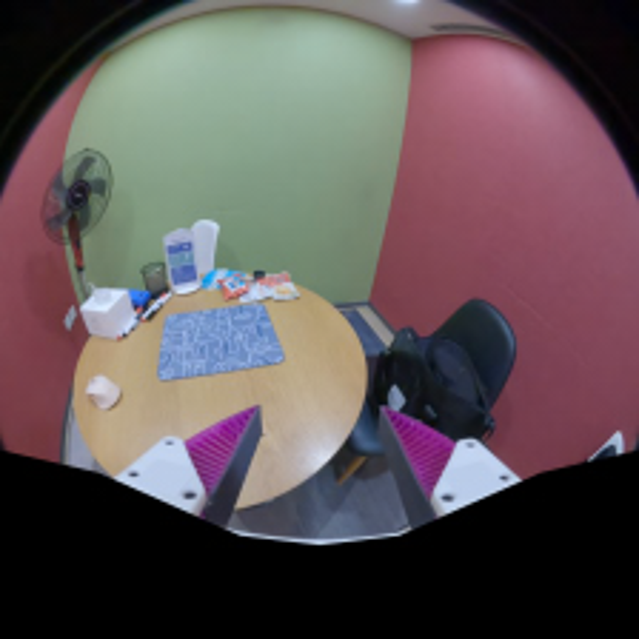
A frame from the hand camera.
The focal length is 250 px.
<question>How far is the round wooden table at 166,420 from me, looking through this camera? Roughly is fine. Reply in plain English.</question>
<answer>Estimated at 38 centimetres.</answer>
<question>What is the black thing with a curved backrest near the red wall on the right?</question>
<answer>It is a chair.</answer>
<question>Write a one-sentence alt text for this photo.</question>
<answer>A gripper's view of a round wooden table with assorted items on it, in a small room with green and red walls.</answer>
<question>I'd like to know the distance between the tall white container at 203,252 and the white box at 109,309. Roughly is fine. Reply in plain English.</question>
<answer>About 68 centimetres apart.</answer>
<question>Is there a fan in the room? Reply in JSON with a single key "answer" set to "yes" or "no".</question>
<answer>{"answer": "yes"}</answer>
